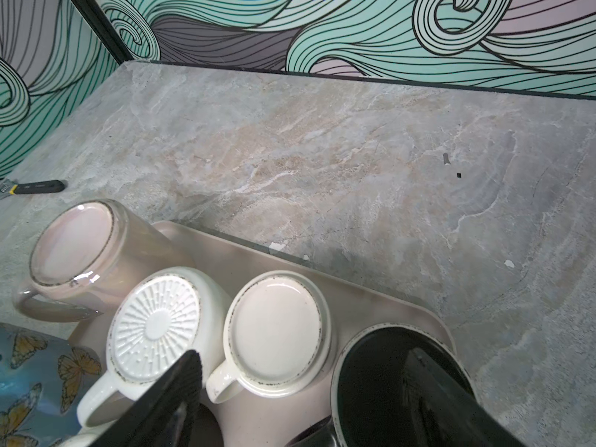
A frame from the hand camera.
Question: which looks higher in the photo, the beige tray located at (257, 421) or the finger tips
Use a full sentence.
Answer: The finger tips are higher in the photo.

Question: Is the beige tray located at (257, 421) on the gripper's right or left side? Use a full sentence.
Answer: In this image, the beige tray located at (257, 421) sits on the gripper's left.

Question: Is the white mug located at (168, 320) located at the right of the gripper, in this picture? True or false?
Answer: False.

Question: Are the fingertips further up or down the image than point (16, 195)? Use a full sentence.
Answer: The fingertips are further down in the image.

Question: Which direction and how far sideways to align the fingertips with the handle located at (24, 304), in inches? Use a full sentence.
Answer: Taken left-right from the claw, the handle located at (24, 304) is located 9.3 inches to the left.

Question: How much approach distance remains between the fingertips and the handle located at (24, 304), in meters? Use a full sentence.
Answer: Looking down the gripper's axis, the fingertips are behind the handle located at (24, 304) by 0.103 meters.

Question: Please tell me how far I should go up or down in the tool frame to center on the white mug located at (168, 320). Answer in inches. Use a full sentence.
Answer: The gripper's vertical error to the white mug located at (168, 320), expressed in its own frame, is 2.5 inches down.

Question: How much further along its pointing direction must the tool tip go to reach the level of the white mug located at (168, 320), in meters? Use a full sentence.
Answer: Along where the gripper points, the separation between its tips and the white mug located at (168, 320) is 0.078 meters.

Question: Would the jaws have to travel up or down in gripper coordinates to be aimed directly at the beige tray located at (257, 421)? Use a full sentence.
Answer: To aim directly at the beige tray located at (257, 421), the end effector must shift, in its own frame, down.

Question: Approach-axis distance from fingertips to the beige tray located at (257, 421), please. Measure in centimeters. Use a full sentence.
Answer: Measured along the approach axis, the fingertips are short of the beige tray located at (257, 421) by 6.3 centimeters.

